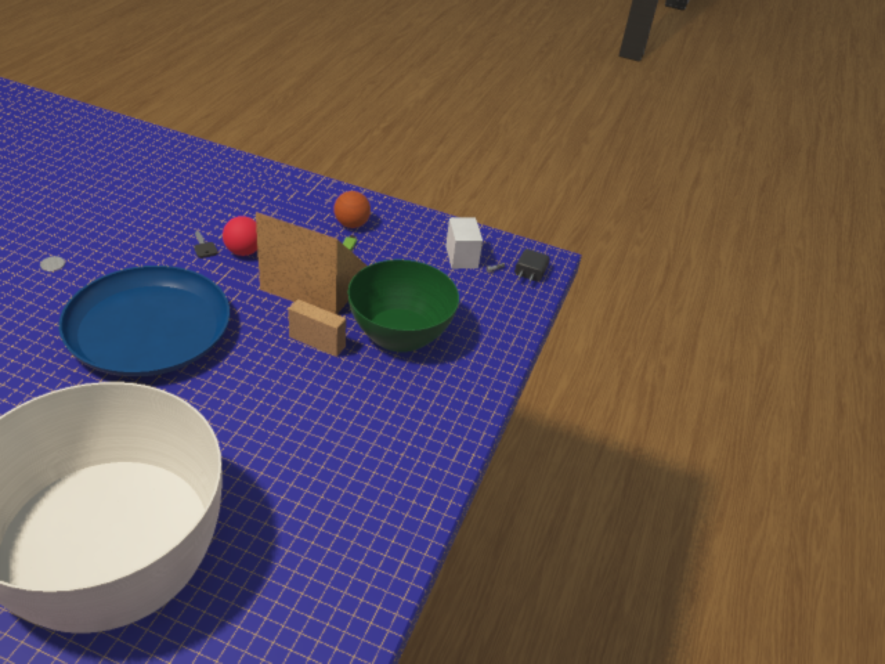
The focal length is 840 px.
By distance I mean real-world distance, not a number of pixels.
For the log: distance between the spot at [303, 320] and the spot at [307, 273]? Roughly 5.8 cm.
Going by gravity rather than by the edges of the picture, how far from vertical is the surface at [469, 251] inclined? Roughly 0 degrees.
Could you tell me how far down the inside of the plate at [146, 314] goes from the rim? Roughly 1.6 cm.
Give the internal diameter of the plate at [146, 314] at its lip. Roughly 15.2 cm.
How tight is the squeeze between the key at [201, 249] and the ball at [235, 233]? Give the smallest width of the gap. Roughly 1.2 cm.
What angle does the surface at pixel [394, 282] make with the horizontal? Roughly 65 degrees.
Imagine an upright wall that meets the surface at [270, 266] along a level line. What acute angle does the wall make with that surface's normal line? Roughly 90 degrees.
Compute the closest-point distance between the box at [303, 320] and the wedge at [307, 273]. Roughly 3.3 cm.
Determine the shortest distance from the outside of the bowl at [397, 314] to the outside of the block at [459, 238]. Roughly 7.0 cm.
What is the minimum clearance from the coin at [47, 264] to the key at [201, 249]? Roughly 13.3 cm.
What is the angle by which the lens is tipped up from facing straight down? Roughly 49 degrees.
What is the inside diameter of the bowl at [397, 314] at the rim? Roughly 10.8 cm.
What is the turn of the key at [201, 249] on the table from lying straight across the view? Roughly 63 degrees.
